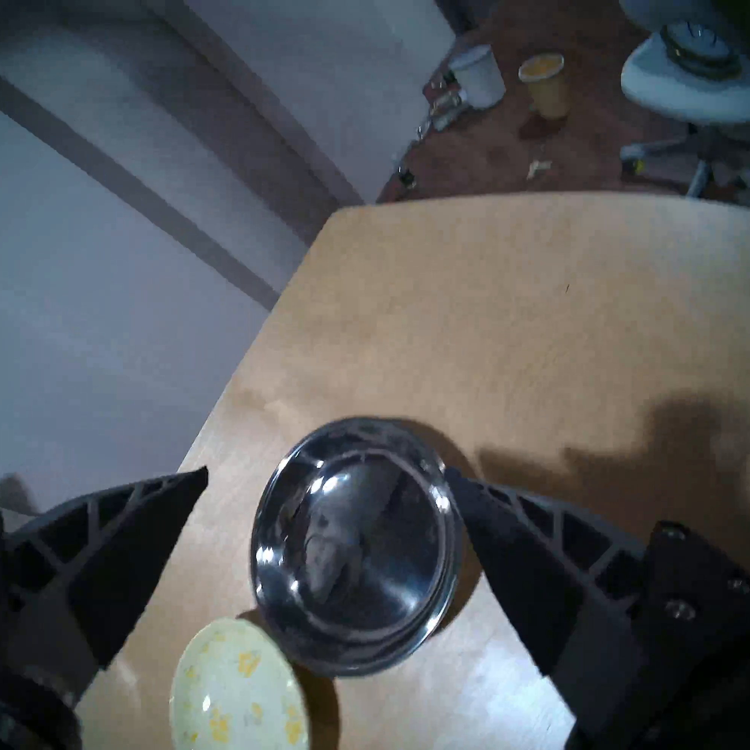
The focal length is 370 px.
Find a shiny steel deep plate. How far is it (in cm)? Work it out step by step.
Pixel: (357, 537)
Edge pixels: (356, 417), (356, 674)
Apparent size = 674 − 417 = 257 px
Physical size ≈ 19.1 cm
Depth = focal length × physical size ÷ apparent size = 370 × 19.1 ÷ 257 = 27.5 cm
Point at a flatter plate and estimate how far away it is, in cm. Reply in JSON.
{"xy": [236, 693], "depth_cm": 30.9}
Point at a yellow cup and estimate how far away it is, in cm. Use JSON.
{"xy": [541, 71], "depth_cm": 129.9}
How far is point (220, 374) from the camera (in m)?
1.60
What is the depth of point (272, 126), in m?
1.66
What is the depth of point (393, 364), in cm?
38.4
